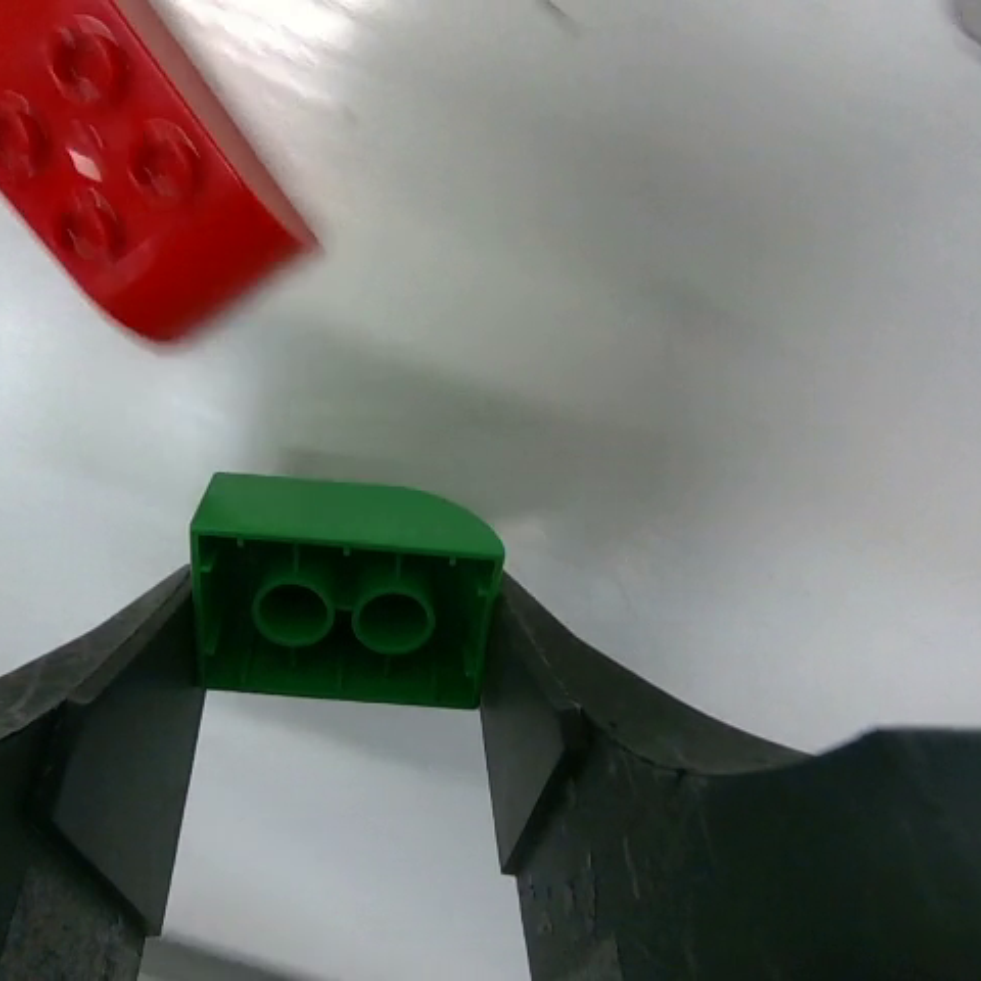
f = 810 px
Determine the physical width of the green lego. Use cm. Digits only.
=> 4.7
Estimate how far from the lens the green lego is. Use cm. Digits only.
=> 12.9
